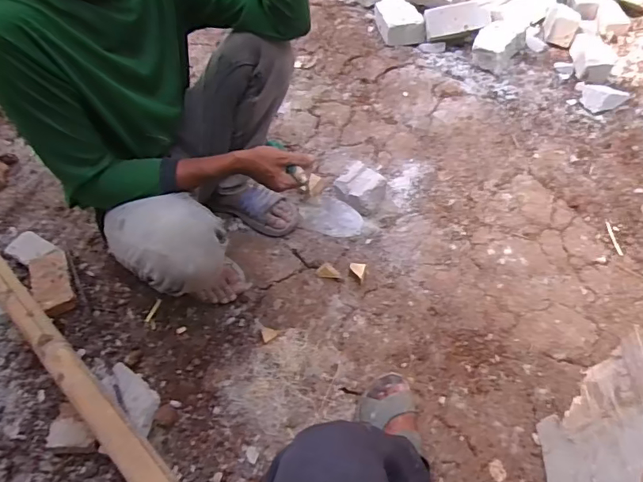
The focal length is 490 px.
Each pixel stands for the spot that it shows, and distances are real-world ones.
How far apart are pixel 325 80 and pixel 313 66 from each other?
4.46 inches

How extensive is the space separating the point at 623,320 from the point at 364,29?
4.112ft

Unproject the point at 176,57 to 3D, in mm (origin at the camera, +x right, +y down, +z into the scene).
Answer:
(-287, -366, 990)

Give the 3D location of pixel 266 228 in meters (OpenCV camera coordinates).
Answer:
(-0.133, -0.032, 1.236)

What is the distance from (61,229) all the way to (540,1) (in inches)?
64.10

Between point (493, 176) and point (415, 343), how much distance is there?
0.513m

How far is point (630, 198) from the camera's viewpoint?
1.145m

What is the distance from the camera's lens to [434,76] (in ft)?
4.857

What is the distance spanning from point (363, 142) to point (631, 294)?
0.772m

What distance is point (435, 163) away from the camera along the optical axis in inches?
51.67

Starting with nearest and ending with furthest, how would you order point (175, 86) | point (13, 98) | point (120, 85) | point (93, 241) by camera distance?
1. point (13, 98)
2. point (120, 85)
3. point (175, 86)
4. point (93, 241)

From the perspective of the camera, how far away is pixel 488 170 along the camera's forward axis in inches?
49.67

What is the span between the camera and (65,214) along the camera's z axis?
1373mm

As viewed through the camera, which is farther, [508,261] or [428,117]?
[428,117]

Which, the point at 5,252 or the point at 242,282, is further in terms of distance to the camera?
the point at 5,252

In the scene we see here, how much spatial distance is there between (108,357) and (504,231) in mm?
926

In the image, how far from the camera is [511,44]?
1.440 meters

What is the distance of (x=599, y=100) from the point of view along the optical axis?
1.283 meters

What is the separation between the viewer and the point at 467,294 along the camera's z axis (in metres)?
1.042

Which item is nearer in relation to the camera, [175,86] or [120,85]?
[120,85]

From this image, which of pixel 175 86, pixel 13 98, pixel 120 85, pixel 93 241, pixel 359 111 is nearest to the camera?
pixel 13 98

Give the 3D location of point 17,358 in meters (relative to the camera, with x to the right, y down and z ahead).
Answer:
(-0.651, 0.251, 1.129)

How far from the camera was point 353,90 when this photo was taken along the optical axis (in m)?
1.529
